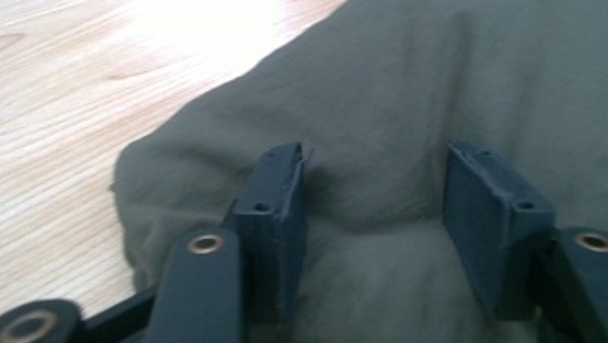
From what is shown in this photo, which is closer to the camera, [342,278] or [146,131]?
[342,278]

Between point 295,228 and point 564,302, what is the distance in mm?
52

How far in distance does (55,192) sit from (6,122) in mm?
40

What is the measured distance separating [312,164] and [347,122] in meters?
0.023

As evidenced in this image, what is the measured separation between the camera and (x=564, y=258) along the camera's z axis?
63 millimetres

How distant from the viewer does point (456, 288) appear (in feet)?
0.303

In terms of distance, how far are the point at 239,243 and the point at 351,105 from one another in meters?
0.084

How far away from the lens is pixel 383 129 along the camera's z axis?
13.4cm

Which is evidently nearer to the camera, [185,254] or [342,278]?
[185,254]

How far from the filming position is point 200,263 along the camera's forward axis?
66 millimetres

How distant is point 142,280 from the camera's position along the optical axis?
0.329ft

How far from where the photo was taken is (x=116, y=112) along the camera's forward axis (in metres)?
0.154

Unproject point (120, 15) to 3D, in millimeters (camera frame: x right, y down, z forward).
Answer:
(-84, -72, 188)

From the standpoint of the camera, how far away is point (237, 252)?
6.8cm

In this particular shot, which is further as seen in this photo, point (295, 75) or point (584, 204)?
point (295, 75)

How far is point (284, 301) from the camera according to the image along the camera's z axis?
3.08 inches

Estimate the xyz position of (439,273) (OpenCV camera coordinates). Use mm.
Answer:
(32, 24, 95)

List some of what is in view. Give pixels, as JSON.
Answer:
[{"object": "cloth", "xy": [536, 49]}]
